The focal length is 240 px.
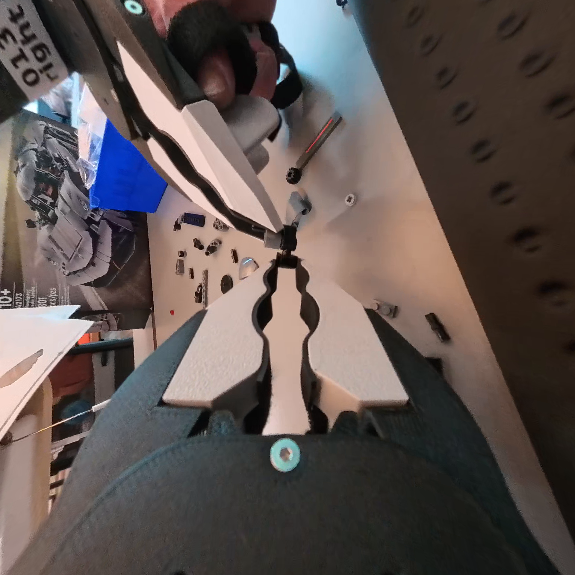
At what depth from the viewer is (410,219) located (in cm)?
14.4

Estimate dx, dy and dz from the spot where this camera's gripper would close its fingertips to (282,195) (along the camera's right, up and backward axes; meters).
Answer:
(-0.005, 0.070, -0.072)

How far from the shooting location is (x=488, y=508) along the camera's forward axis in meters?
0.04

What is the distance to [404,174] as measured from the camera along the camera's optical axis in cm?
14.7

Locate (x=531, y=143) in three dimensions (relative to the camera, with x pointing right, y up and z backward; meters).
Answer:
(0.095, 0.056, -0.094)

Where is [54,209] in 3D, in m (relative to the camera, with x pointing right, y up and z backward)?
(-0.411, 0.138, -0.427)

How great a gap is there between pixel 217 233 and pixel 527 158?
28.3cm

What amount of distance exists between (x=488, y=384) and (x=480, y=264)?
0.06m

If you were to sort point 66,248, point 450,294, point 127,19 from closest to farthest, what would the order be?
1. point 127,19
2. point 450,294
3. point 66,248

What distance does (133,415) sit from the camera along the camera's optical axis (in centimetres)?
6.0

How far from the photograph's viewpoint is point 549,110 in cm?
9.0

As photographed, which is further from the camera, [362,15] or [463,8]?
[362,15]

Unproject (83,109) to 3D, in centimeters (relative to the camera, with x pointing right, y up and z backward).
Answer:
(-28.5, 24.9, -33.8)

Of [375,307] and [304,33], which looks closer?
[375,307]

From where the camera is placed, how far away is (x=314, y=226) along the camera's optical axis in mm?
196

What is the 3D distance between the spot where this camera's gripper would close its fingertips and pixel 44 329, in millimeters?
324

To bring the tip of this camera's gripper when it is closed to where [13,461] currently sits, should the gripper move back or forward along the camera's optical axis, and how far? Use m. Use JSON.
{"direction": "forward", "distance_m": 0.069}

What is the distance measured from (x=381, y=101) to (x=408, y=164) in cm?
5.0

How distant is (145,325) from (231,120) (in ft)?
1.67

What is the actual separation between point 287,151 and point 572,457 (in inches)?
9.90

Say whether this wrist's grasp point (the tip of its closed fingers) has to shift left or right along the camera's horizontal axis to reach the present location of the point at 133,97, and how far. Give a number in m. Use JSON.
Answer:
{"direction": "left", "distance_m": 0.085}

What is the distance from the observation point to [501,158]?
10.0 cm

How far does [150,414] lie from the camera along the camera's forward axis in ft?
0.20

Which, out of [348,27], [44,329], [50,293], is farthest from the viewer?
[50,293]

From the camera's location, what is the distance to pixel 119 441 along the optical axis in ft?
0.18

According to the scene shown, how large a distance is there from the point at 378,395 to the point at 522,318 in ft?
0.26

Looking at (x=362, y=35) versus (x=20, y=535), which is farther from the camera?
(x=20, y=535)
